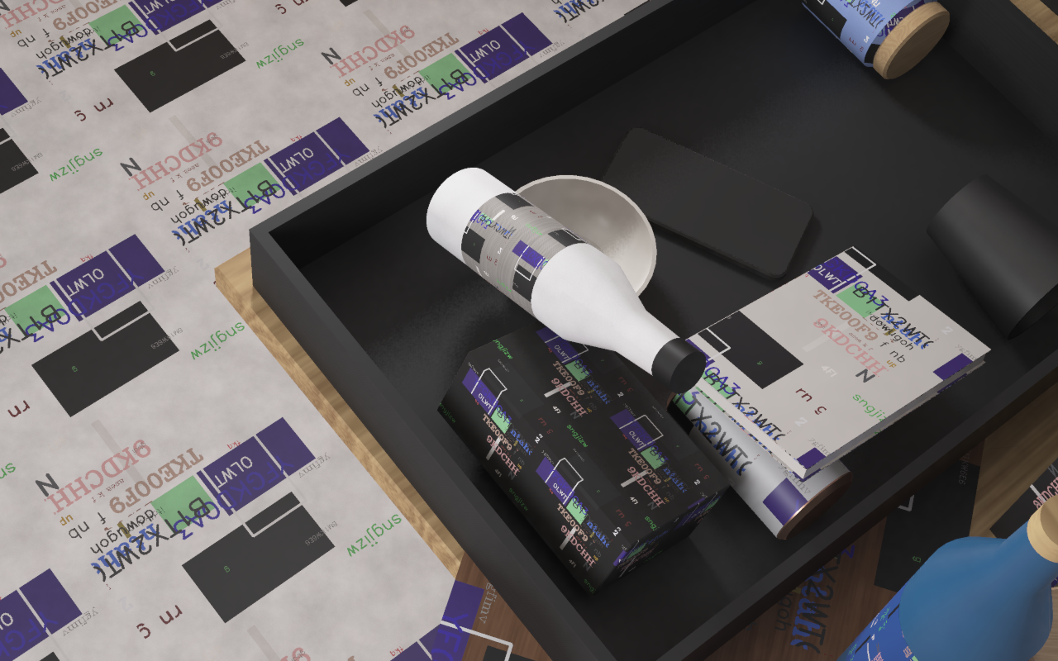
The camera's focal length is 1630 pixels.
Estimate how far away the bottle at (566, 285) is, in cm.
105.7
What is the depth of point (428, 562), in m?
2.069
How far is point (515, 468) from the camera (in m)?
1.048
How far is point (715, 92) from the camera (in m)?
1.286
